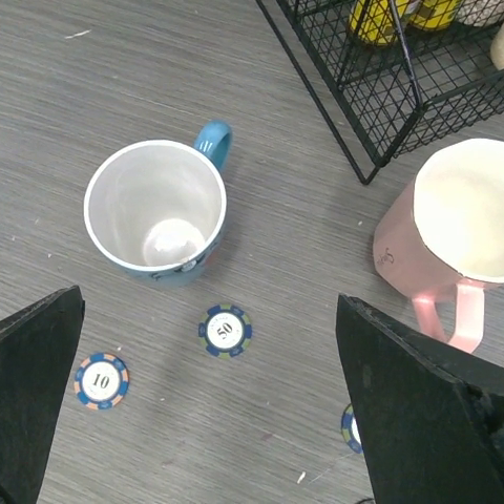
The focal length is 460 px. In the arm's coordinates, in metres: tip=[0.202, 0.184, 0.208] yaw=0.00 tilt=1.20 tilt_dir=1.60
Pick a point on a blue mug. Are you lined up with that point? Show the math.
Blue mug: at (155, 191)
Spot straight below the gripper: (228, 358)
Offset right in the picture ≈ -0.048 m
Offset up in the picture ≈ 0.110 m
Picture right, in the arm's axes = (cos(yaw), sin(yaw)) = (cos(0.00), sin(0.00)) = (1.000, 0.000)
Picture up, in the arm's axes = (-sin(yaw), cos(yaw)) = (0.000, 1.000)
Move = offset right * picture right + offset up * picture up = -0.048 * (1.000, 0.000) + 0.110 * (0.000, 1.000) = (-0.048, 0.110) m
New position = tip + move = (0.202, 0.184) + (-0.048, 0.110) = (0.154, 0.294) m
Distance to move = sqrt((-0.048)^2 + 0.110^2) = 0.120 m
Lined up (within 0.02 m)? 0.120 >= 0.02, so no
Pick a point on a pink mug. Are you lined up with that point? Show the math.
Pink mug: at (470, 228)
Spot straight below the gripper: (228, 358)
Offset right in the picture ≈ 0.150 m
Offset up in the picture ≈ 0.070 m
Picture right, in the arm's axes = (cos(yaw), sin(yaw)) = (cos(0.00), sin(0.00)) = (1.000, 0.000)
Picture up, in the arm's axes = (-sin(yaw), cos(yaw)) = (0.000, 1.000)
Move = offset right * picture right + offset up * picture up = 0.150 * (1.000, 0.000) + 0.070 * (0.000, 1.000) = (0.150, 0.070) m
New position = tip + move = (0.202, 0.184) + (0.150, 0.070) = (0.352, 0.254) m
Distance to move = sqrt(0.150^2 + 0.070^2) = 0.166 m
Lined up (within 0.02 m)? 0.166 >= 0.02, so no
